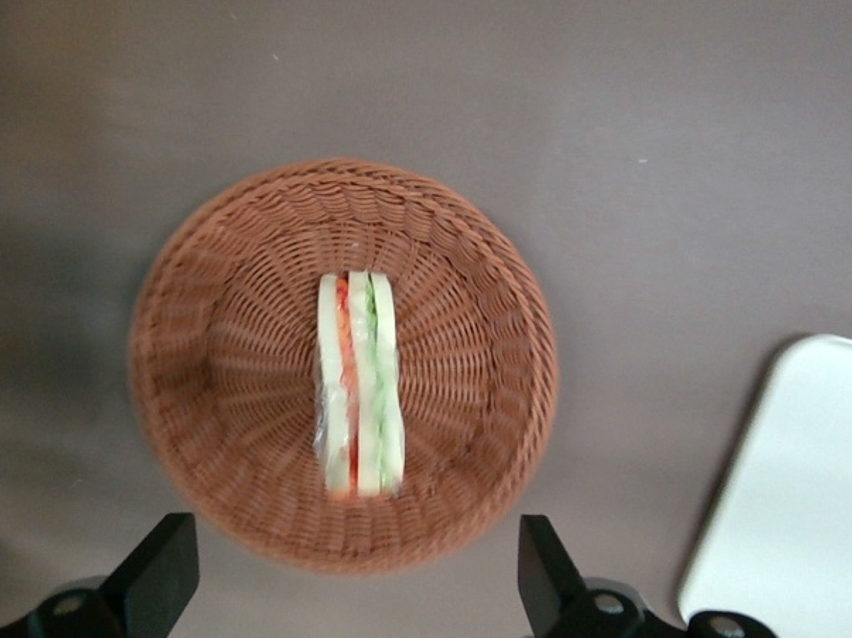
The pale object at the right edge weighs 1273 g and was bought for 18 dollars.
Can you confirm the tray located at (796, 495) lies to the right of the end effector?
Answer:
Yes.
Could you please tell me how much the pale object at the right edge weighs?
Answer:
1273 g
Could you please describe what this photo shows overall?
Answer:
A round, brown woven basket sits on a plain grey surface with a sandwich lying inside it. A white object with rounded corners is partly visible at the right, and two dark gripper fingers reach in from the bottom edge.
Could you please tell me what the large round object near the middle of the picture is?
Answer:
A woven basket
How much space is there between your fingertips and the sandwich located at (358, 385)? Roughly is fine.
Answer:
0.17 m.
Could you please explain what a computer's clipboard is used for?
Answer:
It temporarily holds copied or cut data so that it can be pasted elsewhere.
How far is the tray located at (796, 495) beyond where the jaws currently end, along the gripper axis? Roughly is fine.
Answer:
0.25 m.
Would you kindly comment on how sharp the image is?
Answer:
The image is slightly soft, though the main objects are still easy to make out.
